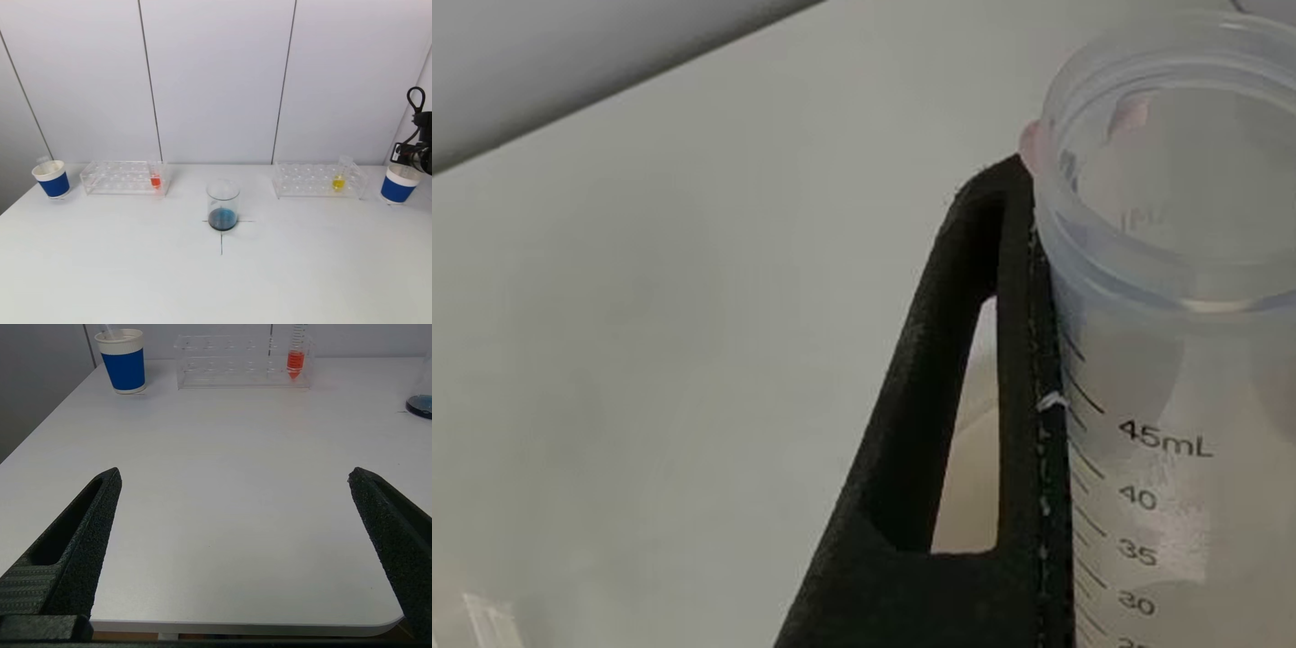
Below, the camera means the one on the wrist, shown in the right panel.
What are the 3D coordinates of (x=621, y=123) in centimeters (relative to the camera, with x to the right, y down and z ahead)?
(-5.4, -4.6, 28.8)

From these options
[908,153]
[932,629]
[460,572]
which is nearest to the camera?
[932,629]

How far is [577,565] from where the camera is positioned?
247mm

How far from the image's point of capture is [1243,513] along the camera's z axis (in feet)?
0.38

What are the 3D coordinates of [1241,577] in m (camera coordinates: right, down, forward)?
(0.040, 0.027, 0.124)

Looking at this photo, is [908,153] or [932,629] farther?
[908,153]

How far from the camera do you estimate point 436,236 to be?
0.930 ft

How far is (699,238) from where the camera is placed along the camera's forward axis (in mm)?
271

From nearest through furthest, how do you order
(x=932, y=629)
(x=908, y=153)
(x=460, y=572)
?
(x=932, y=629) < (x=460, y=572) < (x=908, y=153)

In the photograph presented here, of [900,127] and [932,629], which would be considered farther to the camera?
[900,127]

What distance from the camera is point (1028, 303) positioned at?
108 millimetres

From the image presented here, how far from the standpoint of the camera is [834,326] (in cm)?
25.8

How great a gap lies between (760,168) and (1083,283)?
18.0 cm

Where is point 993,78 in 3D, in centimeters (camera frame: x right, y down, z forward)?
(3.1, -5.7, 27.6)

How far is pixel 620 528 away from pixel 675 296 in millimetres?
49

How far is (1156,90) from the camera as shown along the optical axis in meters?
0.12

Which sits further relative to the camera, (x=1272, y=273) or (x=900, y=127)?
(x=900, y=127)

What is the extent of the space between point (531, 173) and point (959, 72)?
99 mm

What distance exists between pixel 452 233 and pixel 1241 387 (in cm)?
21.7

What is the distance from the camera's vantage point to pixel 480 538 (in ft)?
0.83

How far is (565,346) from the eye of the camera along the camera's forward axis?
267 mm

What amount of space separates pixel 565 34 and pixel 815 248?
7.8 cm

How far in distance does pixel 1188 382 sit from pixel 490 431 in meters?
0.19
